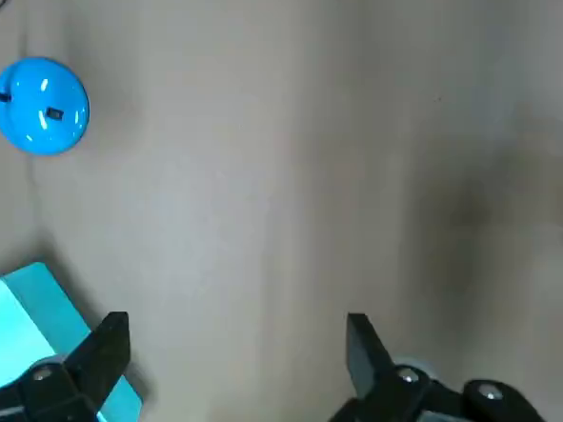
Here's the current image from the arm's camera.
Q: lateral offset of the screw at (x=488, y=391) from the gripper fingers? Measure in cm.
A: 6.5 cm to the right.
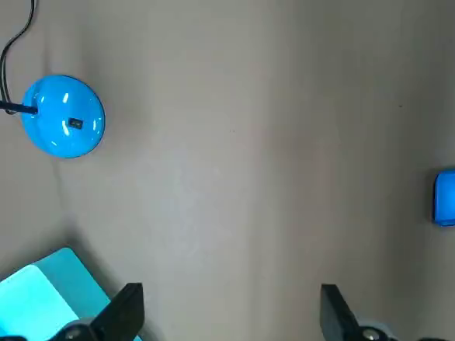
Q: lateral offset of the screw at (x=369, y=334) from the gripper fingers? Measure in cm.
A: 4.7 cm to the right.
